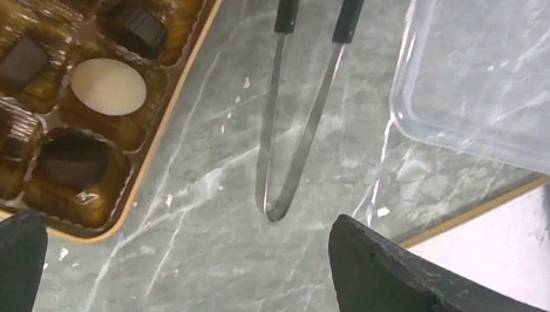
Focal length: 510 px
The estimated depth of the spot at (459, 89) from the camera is 35.6 centimeters.
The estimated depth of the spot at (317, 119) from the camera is 32.1 centimeters.
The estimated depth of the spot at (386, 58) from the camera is 33.2 centimeters.
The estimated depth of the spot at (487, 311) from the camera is 8.3 centimeters.
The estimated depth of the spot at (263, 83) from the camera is 30.4 centimeters.
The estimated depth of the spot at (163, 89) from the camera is 23.3 centimeters.
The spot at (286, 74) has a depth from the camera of 30.9 centimeters.
